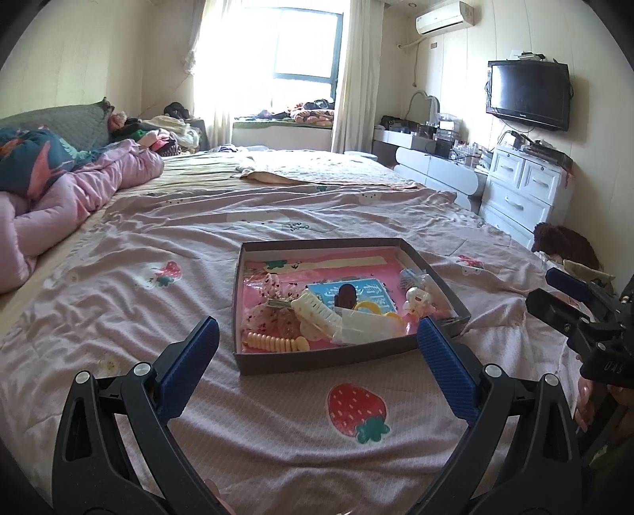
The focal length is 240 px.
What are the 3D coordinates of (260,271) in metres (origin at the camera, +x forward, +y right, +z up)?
(0.392, -0.090, -0.031)

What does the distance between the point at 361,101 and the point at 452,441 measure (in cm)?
306.0

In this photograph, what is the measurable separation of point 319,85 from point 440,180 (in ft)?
7.39

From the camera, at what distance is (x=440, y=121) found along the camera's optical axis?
1.93m

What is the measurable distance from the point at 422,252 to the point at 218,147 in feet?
7.95

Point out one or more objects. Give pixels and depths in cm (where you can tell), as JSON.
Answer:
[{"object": "wall television", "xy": [529, 95]}, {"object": "pink bed", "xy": [119, 285], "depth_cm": 30.7}]

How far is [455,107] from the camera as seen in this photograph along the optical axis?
179.8cm

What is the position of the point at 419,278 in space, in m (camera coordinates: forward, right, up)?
(0.348, 0.157, -0.040)

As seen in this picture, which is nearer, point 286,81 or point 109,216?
point 109,216

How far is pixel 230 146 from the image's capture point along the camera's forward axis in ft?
7.36

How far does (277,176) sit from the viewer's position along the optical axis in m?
0.87

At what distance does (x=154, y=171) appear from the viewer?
938 mm

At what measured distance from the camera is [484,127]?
151.2 cm

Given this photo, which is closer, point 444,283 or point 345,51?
point 444,283

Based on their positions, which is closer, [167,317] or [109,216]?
[167,317]

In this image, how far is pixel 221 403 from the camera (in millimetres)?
185

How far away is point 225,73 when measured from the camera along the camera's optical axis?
205.8 cm

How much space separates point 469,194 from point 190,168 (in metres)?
1.75
